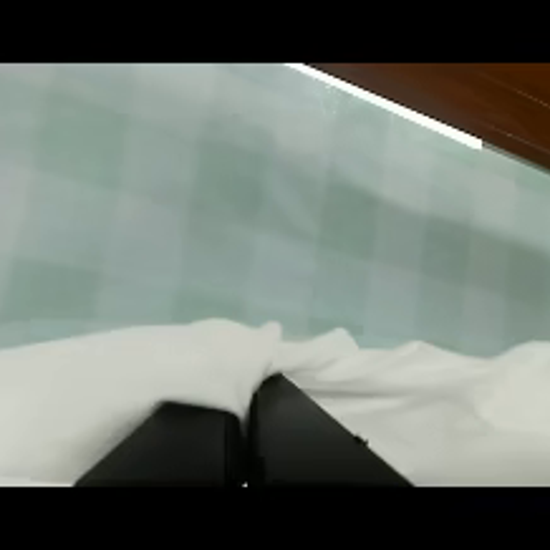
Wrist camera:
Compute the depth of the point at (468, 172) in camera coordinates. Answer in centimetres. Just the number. 40.4
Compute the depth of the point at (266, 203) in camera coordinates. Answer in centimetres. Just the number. 32.8
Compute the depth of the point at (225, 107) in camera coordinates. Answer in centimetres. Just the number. 32.2
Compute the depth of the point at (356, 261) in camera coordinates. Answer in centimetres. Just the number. 35.3
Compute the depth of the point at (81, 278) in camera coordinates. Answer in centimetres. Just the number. 27.6
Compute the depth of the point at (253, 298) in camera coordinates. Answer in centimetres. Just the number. 31.8
